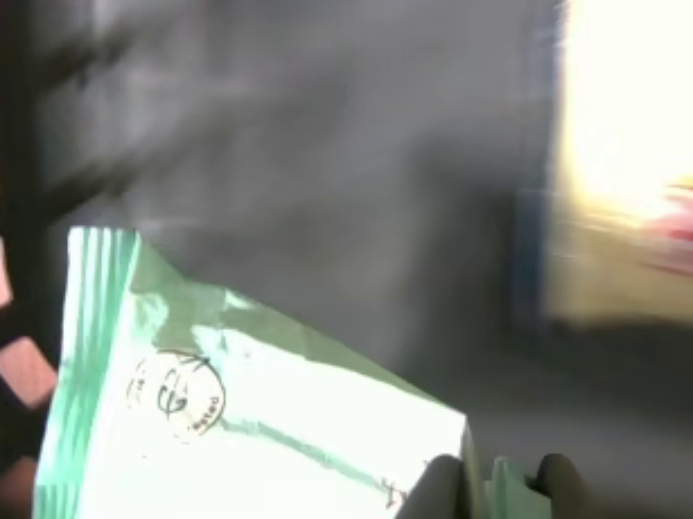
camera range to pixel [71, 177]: 8.4 inches.
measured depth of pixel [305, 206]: 7.8 inches.
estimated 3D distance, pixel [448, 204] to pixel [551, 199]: 1.0 inches.
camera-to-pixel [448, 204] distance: 7.3 inches.
